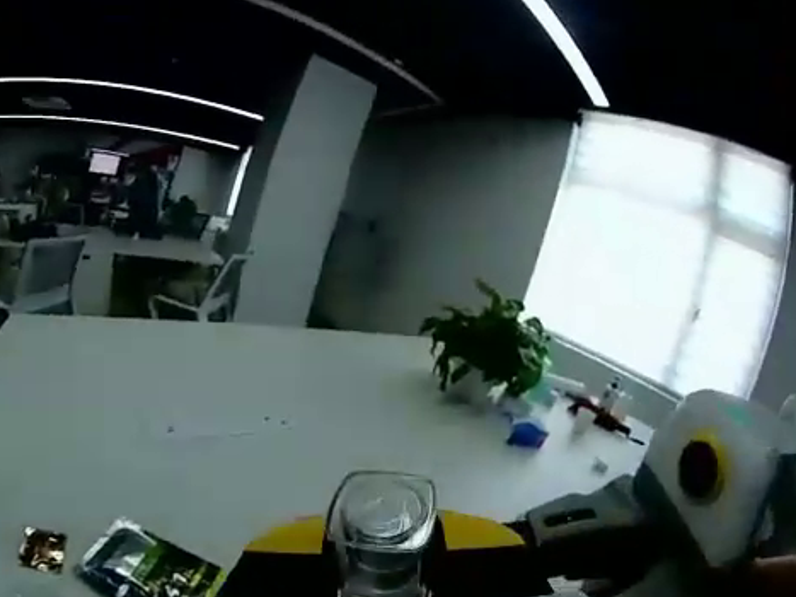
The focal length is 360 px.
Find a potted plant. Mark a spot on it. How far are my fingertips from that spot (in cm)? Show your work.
Where the fingertips would meet: pixel (376, 489), depth ≈ 12.4 cm
Potted plant: pixel (488, 348), depth ≈ 100.1 cm
Ahead = object depth − fingertip depth = 100.1 − 12.4 = 87.7 cm
Right of the fingertips ≈ 30.1 cm
Down from the fingertips ≈ -5.3 cm
Distance = √(ahead² + right² + down²) = √(87.7² + 30.1² + (-5.3)²) = 92.9 cm
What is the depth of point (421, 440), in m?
0.788
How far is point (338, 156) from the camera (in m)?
2.809
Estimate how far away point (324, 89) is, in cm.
242.4
